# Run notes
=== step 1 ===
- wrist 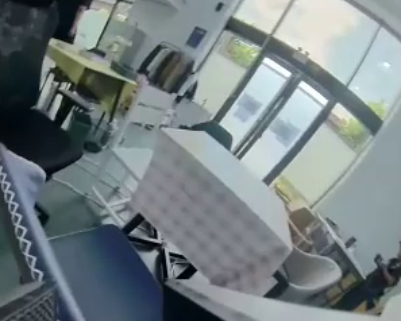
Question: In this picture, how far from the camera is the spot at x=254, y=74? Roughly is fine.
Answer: That's 4.3 meters.

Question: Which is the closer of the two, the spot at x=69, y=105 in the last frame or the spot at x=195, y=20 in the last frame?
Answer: It looks like the spot at x=69, y=105 in the last frame is nearer.

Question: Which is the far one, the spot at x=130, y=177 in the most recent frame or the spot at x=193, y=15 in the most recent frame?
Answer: I think the spot at x=193, y=15 in the most recent frame.

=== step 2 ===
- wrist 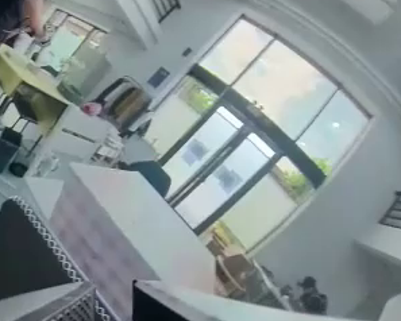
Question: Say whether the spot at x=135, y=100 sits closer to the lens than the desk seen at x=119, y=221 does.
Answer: no

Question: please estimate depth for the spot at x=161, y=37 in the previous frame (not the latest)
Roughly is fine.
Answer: 4.5 meters from the camera.

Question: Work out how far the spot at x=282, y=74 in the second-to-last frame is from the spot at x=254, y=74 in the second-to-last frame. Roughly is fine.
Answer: That's roughly 0.6 meters.

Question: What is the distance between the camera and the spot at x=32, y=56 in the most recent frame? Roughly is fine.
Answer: It's roughly 4.1 meters from the lens.

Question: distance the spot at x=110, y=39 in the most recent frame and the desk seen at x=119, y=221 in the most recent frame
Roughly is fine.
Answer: Estimated: 5.6 meters.

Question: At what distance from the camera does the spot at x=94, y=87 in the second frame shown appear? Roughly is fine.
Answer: Estimated at 4.4 meters.

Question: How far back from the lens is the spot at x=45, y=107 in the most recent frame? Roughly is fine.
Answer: That's 1.5 meters.

